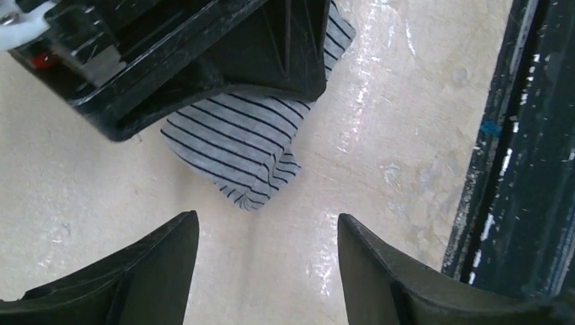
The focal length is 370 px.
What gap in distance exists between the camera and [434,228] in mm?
245

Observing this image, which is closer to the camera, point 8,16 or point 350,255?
point 8,16

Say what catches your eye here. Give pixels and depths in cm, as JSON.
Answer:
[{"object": "black base rail", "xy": [566, 124], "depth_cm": 24.5}, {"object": "table", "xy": [395, 82], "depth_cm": 22.9}]

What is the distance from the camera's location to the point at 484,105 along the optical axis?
0.240 meters

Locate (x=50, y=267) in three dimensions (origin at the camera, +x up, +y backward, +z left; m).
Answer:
(-0.062, -0.212, 0.139)

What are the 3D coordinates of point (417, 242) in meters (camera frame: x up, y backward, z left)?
(-0.054, -0.245, -0.087)

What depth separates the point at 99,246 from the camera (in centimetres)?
21.4

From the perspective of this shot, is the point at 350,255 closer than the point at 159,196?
Yes

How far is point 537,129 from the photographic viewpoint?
243 mm

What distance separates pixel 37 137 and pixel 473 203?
0.897 ft

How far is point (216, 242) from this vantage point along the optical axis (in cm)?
22.5

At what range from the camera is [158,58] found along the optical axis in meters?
0.097

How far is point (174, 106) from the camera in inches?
4.37

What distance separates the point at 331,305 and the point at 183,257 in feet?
0.478

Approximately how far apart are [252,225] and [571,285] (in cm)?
22.9

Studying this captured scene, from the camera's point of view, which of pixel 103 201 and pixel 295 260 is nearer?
pixel 103 201

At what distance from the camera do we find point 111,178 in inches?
8.29

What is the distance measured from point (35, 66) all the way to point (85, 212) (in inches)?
5.31
